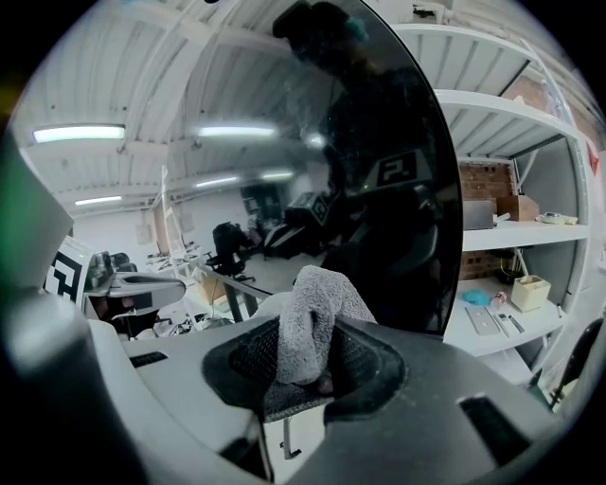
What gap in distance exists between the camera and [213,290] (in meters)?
1.041

